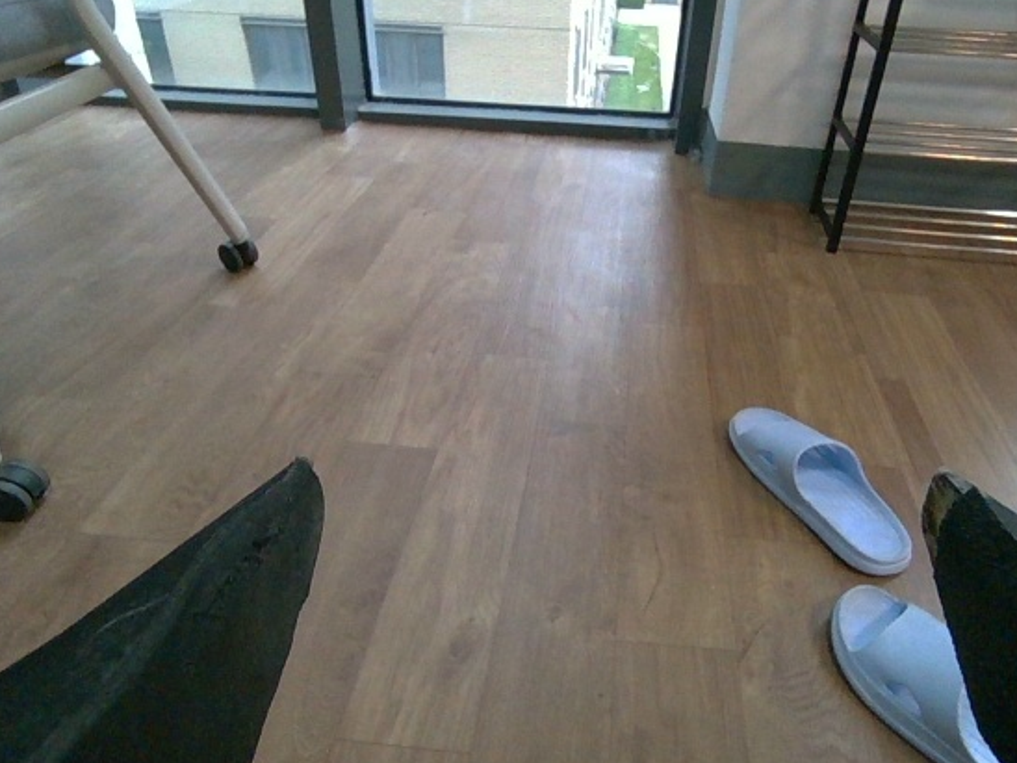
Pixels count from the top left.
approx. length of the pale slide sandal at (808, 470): 233 mm
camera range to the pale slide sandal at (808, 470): 794 mm
